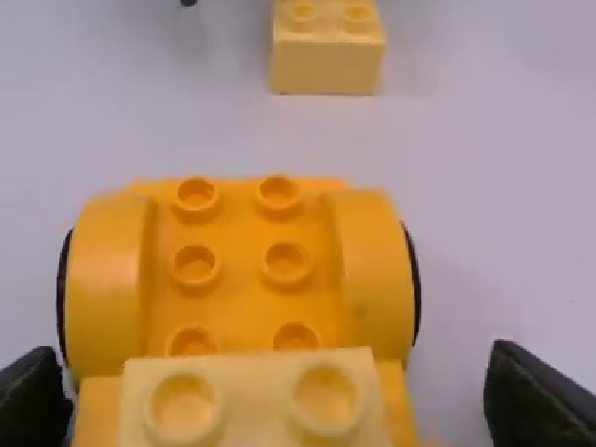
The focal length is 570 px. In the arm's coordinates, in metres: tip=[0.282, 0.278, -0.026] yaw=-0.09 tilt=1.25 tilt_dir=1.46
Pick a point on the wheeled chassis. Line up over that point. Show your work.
Wheeled chassis: at (240, 250)
Where the gripper would land: (275, 375)
Offset right in the picture ~ -0.007 m
Offset up in the picture ~ 0.018 m
Picture right, in the arm's axes = (cos(yaw), sin(yaw)) = (cos(-0.09), sin(-0.09)) = (0.996, -0.090)
Picture up, in the arm's axes = (-sin(yaw), cos(yaw)) = (0.090, 0.996)
Move = offset right * picture right + offset up * picture up = -0.007 * (0.996, -0.090) + 0.018 * (0.090, 0.996) = (-0.005, 0.019) m
New position = tip + move = (0.282, 0.278) + (-0.005, 0.019) = (0.277, 0.297) m
Distance to move = sqrt((-0.005)**2 + 0.019**2) = 0.01965 m
Lined up already (within 0.02 m)? 0.01965 < 0.02, so yes
